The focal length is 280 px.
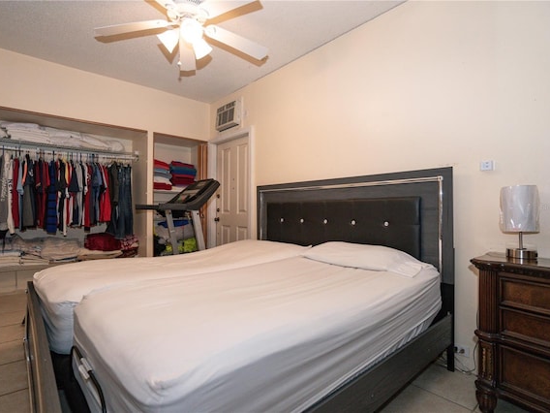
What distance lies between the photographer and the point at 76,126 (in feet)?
11.1

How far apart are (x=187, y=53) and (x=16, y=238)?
2.99 m

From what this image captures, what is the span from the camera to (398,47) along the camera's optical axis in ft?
7.31

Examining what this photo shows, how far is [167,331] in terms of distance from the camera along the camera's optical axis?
853 mm

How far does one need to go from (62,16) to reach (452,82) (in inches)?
121

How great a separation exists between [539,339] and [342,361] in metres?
0.98

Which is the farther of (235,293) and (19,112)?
(19,112)

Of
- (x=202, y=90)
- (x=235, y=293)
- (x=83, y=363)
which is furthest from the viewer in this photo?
(x=202, y=90)

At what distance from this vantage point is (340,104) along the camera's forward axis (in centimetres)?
261

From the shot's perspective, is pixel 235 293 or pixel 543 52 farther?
pixel 543 52

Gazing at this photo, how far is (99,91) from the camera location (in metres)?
3.25

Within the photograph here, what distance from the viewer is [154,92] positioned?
3650 mm

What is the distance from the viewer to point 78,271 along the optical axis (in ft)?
5.32

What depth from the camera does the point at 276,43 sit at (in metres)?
2.69

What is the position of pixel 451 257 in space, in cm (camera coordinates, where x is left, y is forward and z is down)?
(-116, 190, 34)

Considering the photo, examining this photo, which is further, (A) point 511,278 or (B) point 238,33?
(B) point 238,33

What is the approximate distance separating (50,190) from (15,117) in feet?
2.86

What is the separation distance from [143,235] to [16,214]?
1323 mm

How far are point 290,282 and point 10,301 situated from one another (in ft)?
10.9

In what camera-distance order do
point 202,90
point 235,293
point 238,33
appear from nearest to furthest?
point 235,293
point 238,33
point 202,90

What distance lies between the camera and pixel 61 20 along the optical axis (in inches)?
90.9

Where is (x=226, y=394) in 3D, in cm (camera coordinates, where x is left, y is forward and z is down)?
(13, 73, 49)

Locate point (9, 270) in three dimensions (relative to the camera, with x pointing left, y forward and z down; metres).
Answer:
(2.97, 3.03, 0.71)
